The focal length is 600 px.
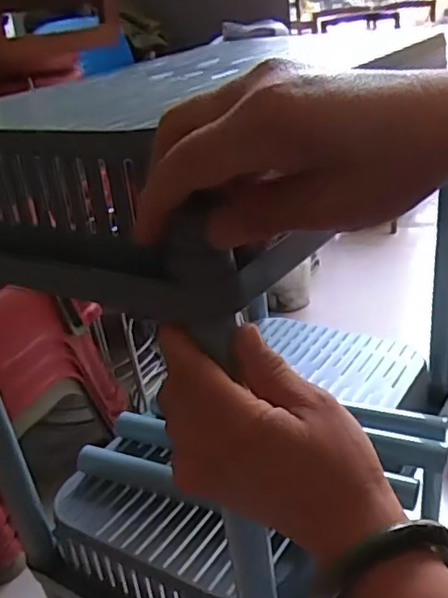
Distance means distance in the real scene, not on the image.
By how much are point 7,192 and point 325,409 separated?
0.212m

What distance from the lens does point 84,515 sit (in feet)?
1.725

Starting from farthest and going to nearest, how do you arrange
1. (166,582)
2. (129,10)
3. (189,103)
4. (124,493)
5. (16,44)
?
(129,10), (16,44), (124,493), (166,582), (189,103)

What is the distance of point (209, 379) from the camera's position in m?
0.271

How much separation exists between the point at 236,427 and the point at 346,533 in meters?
0.066

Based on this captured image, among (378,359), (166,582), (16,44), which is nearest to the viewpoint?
(166,582)

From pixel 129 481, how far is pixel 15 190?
309mm

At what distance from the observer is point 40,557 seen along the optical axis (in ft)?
1.805

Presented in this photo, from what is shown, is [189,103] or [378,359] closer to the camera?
[189,103]

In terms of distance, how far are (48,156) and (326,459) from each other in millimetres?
202

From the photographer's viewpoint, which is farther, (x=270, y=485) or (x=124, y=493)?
(x=124, y=493)

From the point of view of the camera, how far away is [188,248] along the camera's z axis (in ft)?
0.861

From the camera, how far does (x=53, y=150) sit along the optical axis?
31.0 cm

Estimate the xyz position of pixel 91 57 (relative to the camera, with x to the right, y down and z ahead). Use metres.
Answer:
(-0.246, -0.445, 1.186)

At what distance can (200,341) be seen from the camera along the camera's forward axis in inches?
11.05

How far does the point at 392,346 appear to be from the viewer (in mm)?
719

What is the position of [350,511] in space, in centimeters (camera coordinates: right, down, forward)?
(5.4, 9.1, 24.5)

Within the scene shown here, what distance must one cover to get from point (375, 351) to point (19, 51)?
0.827 metres

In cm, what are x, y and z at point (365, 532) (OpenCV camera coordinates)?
(6.1, 10.0, 24.4)

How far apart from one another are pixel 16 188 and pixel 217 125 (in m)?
0.154

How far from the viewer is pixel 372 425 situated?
551 mm

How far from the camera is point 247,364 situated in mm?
283

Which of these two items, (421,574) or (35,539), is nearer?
(421,574)
